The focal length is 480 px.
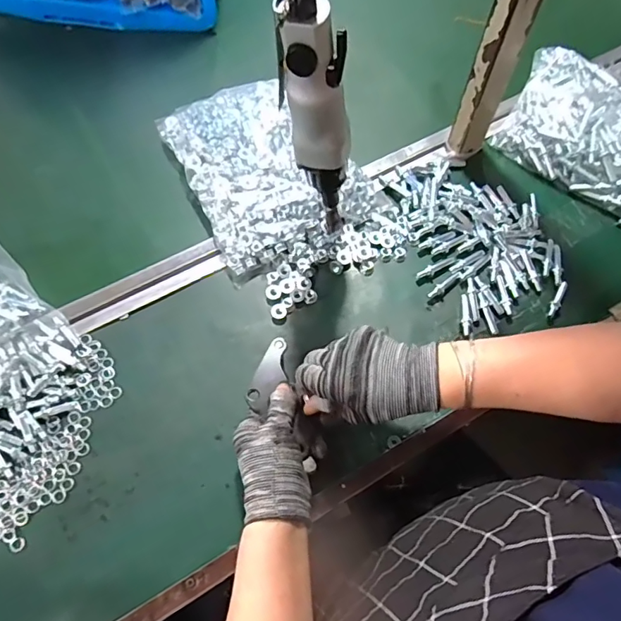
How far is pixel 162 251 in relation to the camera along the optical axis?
1.859 feet

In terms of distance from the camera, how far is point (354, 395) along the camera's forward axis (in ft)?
1.259

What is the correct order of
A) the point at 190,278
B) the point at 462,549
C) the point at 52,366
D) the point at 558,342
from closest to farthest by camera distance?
the point at 462,549, the point at 558,342, the point at 52,366, the point at 190,278

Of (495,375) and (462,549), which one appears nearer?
(462,549)

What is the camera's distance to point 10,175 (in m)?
0.615

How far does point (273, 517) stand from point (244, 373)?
17.0 cm

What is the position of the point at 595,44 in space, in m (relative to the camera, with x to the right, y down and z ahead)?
(0.594, -0.547, 1.009)

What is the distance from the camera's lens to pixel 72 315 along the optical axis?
1.737ft

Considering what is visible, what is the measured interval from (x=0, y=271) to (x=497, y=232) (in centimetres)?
54.3

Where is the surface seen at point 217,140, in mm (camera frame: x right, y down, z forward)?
(-106, -196, 597)

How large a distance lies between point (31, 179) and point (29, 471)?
13.53 inches

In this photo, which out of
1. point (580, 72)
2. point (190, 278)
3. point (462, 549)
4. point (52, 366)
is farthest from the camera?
point (580, 72)

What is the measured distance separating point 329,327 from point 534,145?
0.346 m

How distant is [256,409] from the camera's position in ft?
1.469

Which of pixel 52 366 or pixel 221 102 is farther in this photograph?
pixel 221 102

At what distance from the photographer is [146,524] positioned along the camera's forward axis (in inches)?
17.67

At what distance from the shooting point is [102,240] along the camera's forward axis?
0.577m

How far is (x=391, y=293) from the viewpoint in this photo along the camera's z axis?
1.801 ft

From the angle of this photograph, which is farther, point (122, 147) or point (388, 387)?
point (122, 147)

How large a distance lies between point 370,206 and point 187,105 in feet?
0.882

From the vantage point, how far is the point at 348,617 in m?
0.299

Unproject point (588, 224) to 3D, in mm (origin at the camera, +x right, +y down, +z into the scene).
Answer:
(343, -104, 580)

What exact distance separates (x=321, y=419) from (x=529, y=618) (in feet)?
0.850
